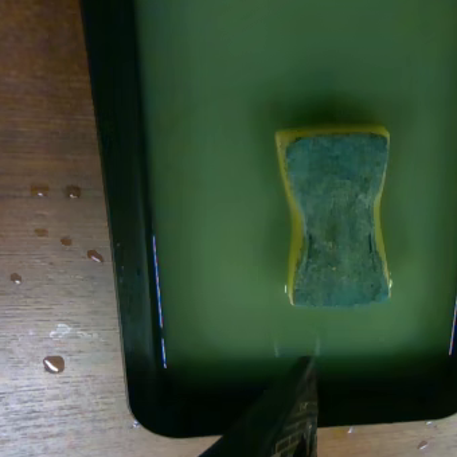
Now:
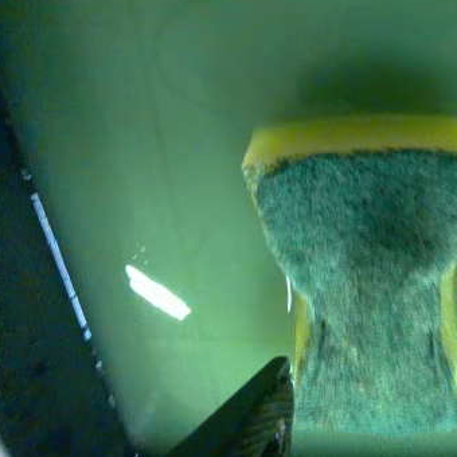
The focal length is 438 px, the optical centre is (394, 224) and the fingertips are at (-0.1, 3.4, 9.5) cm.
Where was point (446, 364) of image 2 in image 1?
[379, 258]
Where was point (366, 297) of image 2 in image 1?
[338, 207]
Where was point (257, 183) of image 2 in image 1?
[285, 148]
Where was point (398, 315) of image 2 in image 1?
[353, 220]
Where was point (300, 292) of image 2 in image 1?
[301, 213]
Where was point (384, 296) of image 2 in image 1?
[347, 207]
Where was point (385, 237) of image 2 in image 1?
[346, 174]
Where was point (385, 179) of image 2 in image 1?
[346, 145]
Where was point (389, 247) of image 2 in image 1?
[348, 179]
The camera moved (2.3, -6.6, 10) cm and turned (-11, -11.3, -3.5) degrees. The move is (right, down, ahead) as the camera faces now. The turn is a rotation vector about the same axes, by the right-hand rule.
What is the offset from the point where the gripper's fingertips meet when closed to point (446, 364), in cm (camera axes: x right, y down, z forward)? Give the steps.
Same point in image 1: (379, 258)
Lens distortion: small
Without the rotation = (379, 258) rotated by (11, 11.3, 3.5) degrees = (467, 175)
Disparity in y = 175 - 364 = -189 px
Pixels from centre = 175 - 224 = -49 px
Depth = (focal length × move down - pixels from centre × move ahead) / disparity = (438 × (-6.6) - (-49) × 10) / (-189) = (-2890.8 - (-490)) / (-189) = -2400.8 / (-189) = 12.7 cm
Right of the camera = (x - centre x) × depth / focal length = (446 - 394) × 12.7 / 438 = 1.5 cm
Down from the camera = (y - centre y) × depth / focal length = (364 - 224) × 12.7 / 438 = 4.1 cm
Offset = (right, down, depth) - fingertips = (1.5, 4.1, 12.7) - (-0.1, 3.4, 9.5) = (1.6, 0.7, 3.2) cm
If I closed now, would that point be between the fingertips? no
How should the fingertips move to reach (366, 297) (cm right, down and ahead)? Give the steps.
Same point in image 1: (338, 207)
Lens distortion: small
Without the rotation = (338, 207) rotated by (11, 11.3, 3.5) degrees = (428, 120)
Disparity in y = 120 - 297 = -177 px
Pixels from centre = 120 - 224 = -104 px
Depth = (focal length × move down - pixels from centre × move ahead) / disparity = (438 × (-6.6) - (-104) × 10) / (-177) = (-2890.8 - (-1040)) / (-177) = -1850.8 / (-177) = 10.5 cm
Right of the camera = (x - centre x) × depth / focal length = (366 - 394) × 10.5 / 438 = -0.7 cm
Down from the camera = (y - centre y) × depth / focal length = (297 - 224) × 10.5 / 438 = 1.8 cm
Offset = (right, down, depth) - fingertips = (-0.7, 1.8, 10.5) - (-0.1, 3.4, 9.5) = (-0.6, -1.6, 1.0) cm
If I closed now, would that point be between the fingertips? no
